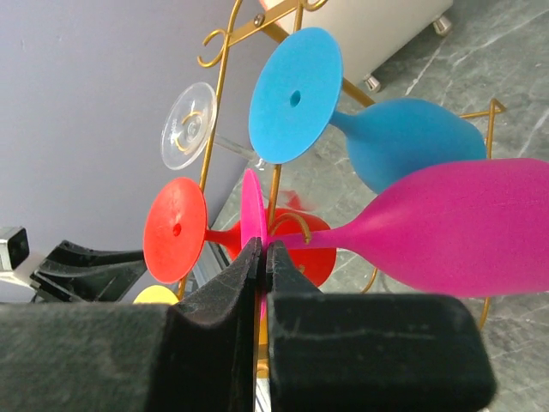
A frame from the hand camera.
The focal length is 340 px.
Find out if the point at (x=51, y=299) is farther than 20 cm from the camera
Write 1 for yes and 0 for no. 1
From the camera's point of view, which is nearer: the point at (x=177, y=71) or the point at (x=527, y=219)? The point at (x=527, y=219) is closer.
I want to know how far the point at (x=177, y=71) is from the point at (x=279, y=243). The distance is about 60.6 cm.
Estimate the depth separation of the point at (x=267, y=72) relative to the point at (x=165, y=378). Approximately 17.1 cm.
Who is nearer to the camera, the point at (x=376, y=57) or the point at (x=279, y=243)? That would be the point at (x=279, y=243).
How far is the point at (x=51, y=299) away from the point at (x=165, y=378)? My estimate is 44.4 cm.
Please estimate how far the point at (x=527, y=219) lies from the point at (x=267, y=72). Close to 15.9 cm.
